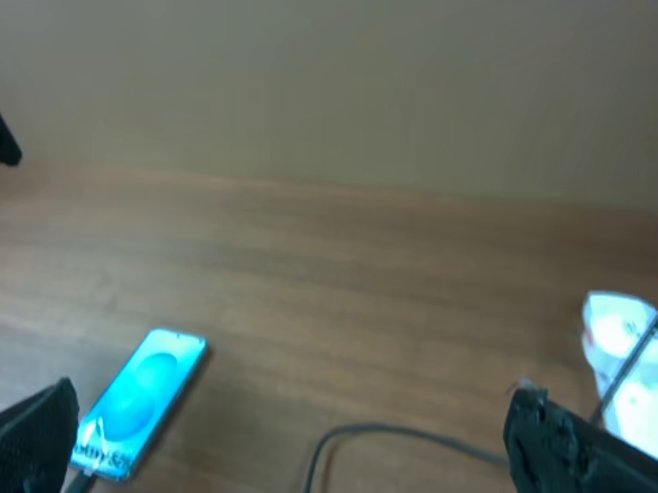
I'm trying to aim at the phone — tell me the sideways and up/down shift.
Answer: Left 145 mm; down 220 mm
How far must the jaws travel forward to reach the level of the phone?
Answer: Approx. 205 mm
